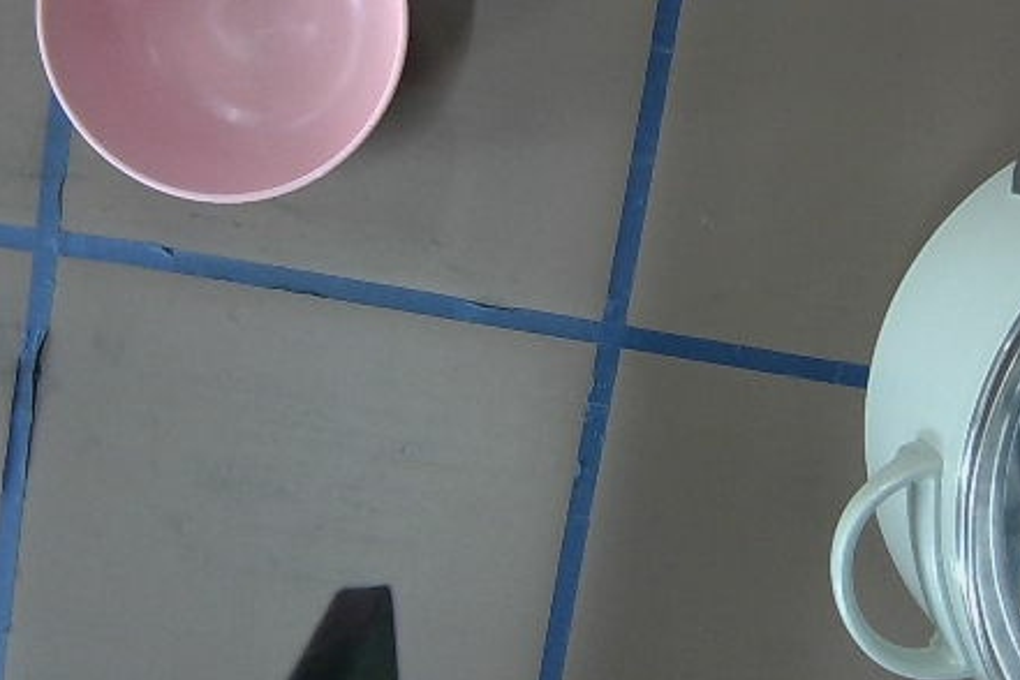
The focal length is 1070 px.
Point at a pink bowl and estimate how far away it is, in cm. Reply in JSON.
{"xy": [225, 10], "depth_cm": 43.2}
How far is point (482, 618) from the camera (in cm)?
46.5
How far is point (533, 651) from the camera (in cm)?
46.6
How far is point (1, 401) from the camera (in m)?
0.456
